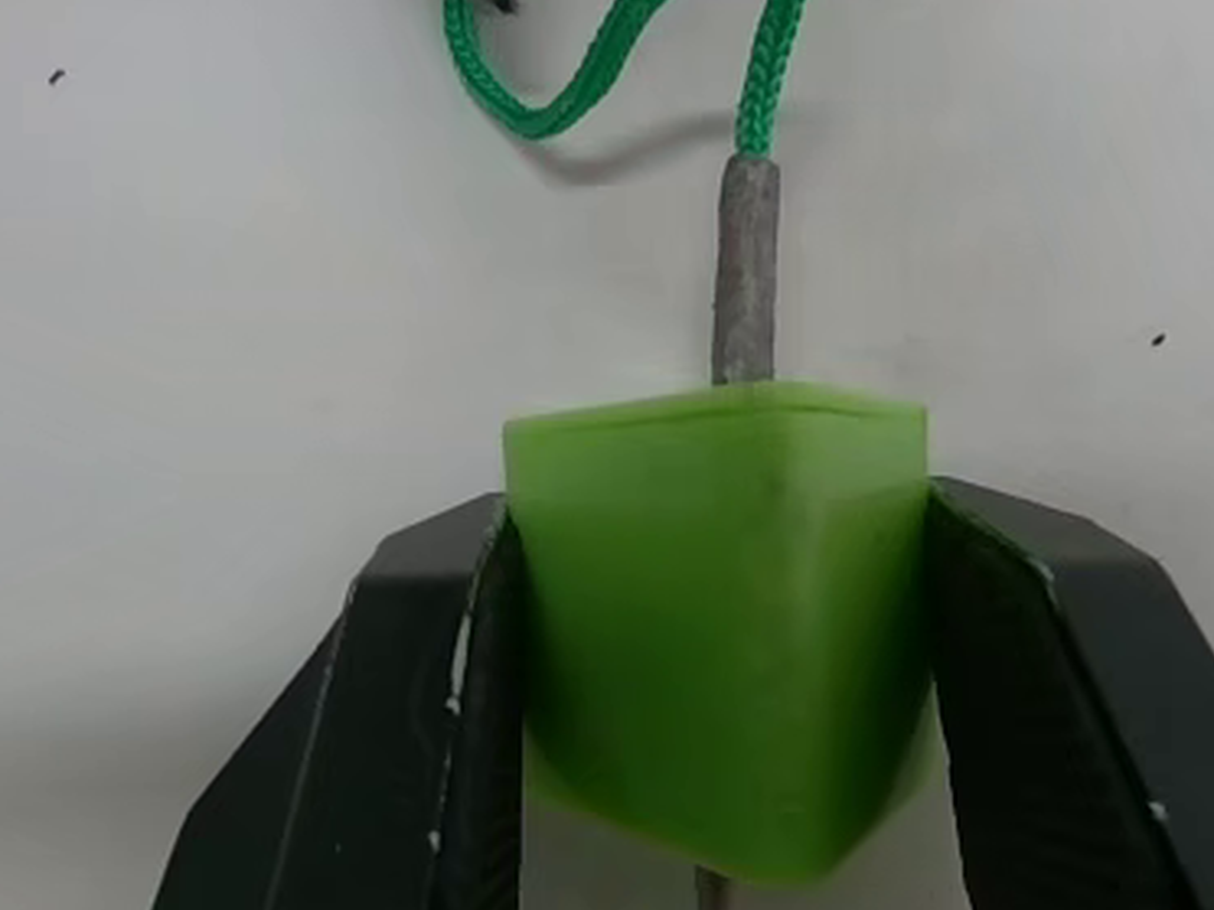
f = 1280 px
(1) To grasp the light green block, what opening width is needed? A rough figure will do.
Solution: 0.03 meters
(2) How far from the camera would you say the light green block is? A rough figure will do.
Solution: 0.08 meters
